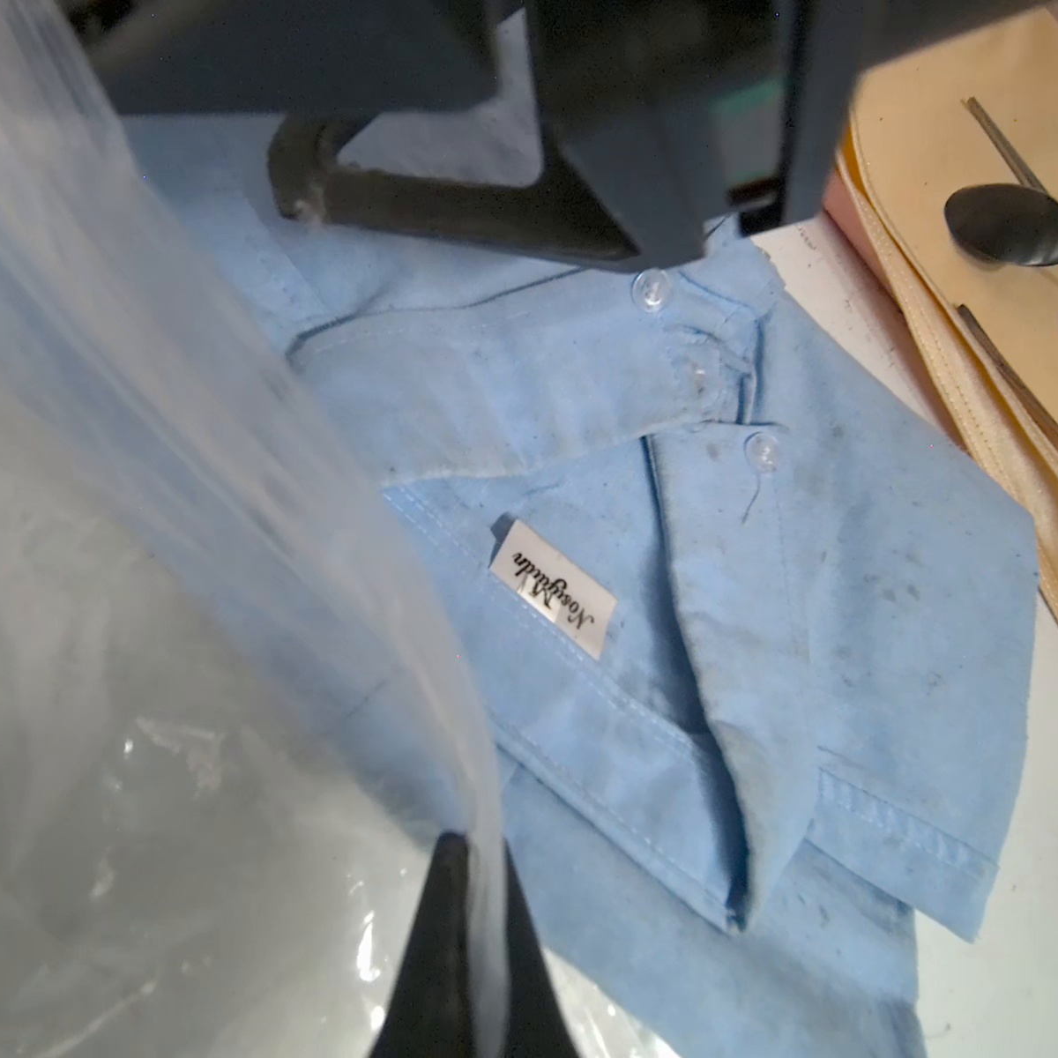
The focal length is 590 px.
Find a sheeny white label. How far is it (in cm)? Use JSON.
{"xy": [550, 587], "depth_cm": 14.6}
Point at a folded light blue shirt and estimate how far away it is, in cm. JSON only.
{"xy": [812, 595], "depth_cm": 16.4}
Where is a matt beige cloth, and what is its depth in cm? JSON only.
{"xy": [924, 166], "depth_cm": 27.3}
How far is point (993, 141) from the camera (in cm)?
29.8
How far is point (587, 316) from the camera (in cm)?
15.8
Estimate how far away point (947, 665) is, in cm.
16.5
